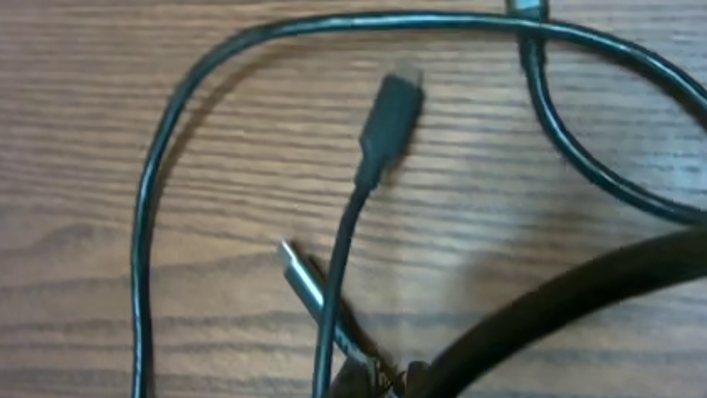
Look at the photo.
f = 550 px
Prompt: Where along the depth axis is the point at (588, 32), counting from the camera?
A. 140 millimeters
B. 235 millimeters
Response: A. 140 millimeters

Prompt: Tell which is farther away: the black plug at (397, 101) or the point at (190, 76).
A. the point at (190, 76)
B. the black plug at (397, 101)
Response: A. the point at (190, 76)

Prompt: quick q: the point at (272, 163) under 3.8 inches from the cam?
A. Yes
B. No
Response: B. No

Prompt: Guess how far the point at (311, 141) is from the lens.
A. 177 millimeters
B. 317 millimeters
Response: A. 177 millimeters

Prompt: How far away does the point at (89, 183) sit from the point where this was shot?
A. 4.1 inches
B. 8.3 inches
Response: B. 8.3 inches

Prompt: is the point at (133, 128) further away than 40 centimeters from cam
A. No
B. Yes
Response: A. No

